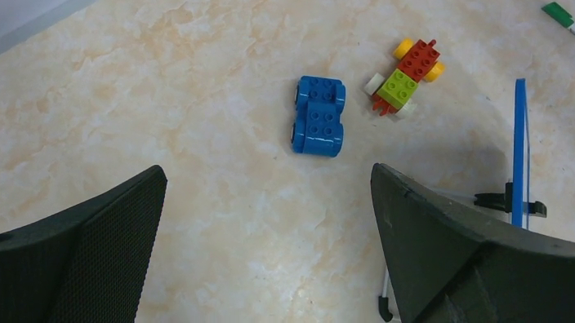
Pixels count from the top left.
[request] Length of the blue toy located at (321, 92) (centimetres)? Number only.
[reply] 9.6
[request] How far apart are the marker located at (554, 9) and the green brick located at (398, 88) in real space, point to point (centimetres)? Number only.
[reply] 28.3
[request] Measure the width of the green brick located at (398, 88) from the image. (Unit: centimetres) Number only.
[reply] 3.2
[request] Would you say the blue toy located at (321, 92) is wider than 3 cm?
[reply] Yes.
